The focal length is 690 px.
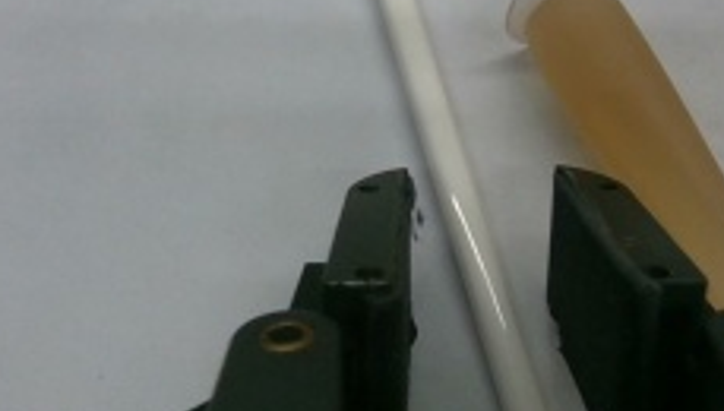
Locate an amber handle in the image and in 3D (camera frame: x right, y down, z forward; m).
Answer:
[640,137], at (0.045, -0.011, 0.107)

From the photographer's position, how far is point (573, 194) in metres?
0.09

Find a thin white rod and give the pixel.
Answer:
[422, 74]

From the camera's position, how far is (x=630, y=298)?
68 mm

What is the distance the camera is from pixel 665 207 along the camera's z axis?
10.2 cm

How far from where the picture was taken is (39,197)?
0.13 m

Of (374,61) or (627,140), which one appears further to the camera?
(374,61)

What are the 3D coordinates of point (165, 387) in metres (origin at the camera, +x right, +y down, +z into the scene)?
(-0.030, 0.028, 0.110)

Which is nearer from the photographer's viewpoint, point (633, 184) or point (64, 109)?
point (633, 184)

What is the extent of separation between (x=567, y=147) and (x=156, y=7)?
0.289 ft

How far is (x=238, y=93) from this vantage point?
0.13 metres

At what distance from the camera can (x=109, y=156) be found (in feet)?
0.42

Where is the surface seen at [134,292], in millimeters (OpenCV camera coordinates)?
(-37, 14, 117)

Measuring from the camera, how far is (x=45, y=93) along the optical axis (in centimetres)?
13.7

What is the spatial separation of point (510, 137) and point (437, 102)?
0.01 metres

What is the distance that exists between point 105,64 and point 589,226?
10.2 centimetres

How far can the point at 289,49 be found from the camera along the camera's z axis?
13.6 centimetres

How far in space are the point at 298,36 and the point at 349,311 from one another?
0.08m

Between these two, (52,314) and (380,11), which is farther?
(380,11)
